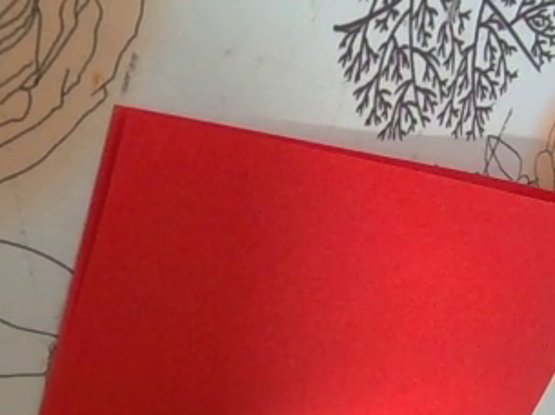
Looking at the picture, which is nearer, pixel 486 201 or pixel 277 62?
pixel 277 62

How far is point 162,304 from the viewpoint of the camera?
0.08 m

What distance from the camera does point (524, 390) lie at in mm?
133

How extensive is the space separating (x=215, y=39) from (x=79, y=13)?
15 millimetres

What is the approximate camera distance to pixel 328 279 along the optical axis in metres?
0.09

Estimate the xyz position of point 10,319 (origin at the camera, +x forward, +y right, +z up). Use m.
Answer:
(0.068, -0.027, -0.011)

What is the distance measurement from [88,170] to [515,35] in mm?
63

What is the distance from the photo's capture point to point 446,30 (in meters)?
0.09

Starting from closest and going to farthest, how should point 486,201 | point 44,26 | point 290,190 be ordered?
point 44,26
point 290,190
point 486,201

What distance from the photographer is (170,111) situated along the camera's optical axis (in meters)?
0.07

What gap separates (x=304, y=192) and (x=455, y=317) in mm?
40

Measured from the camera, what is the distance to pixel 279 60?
0.08 metres

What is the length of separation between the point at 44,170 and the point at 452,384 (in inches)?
3.10

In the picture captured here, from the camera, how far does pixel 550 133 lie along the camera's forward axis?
11.6 cm

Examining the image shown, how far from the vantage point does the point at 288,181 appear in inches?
3.21

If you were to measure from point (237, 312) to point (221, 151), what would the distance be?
2.0 cm

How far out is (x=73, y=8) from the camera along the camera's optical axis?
61 millimetres

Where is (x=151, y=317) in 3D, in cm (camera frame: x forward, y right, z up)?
(7.7, -1.4, -1.2)

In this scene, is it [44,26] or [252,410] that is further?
[252,410]

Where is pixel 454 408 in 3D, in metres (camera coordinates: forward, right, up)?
(0.121, 0.029, -0.033)

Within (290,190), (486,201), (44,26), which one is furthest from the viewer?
(486,201)

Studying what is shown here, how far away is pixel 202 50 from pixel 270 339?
3.7 centimetres

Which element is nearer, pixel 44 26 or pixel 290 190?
pixel 44 26
